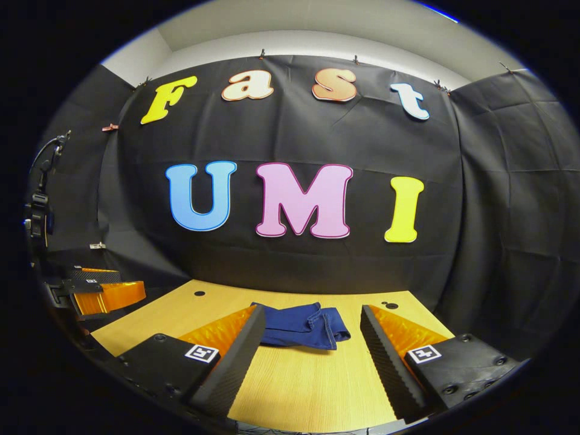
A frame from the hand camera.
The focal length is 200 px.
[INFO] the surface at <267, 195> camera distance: 72.8 cm
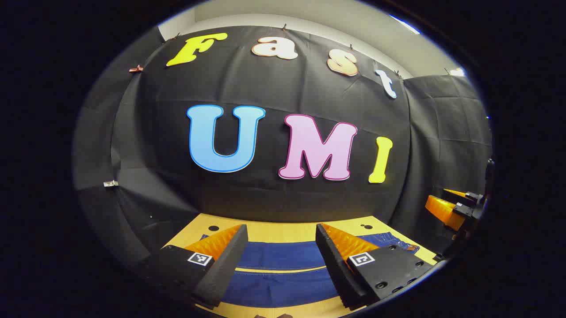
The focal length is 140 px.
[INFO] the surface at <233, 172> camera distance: 55.9 cm
